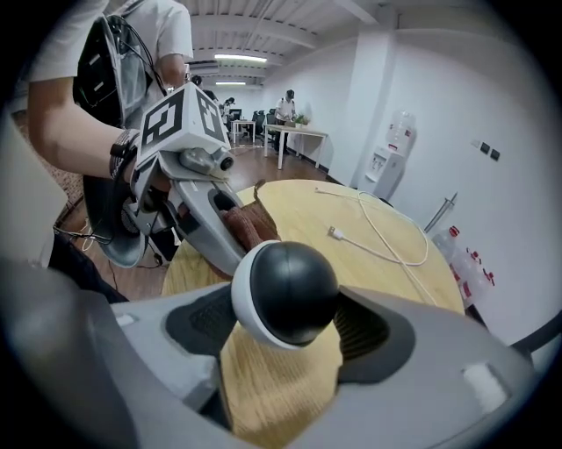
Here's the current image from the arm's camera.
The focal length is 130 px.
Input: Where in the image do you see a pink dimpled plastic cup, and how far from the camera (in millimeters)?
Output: No pink dimpled plastic cup visible.
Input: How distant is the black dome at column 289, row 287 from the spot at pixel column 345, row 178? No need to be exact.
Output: About 2150 mm.
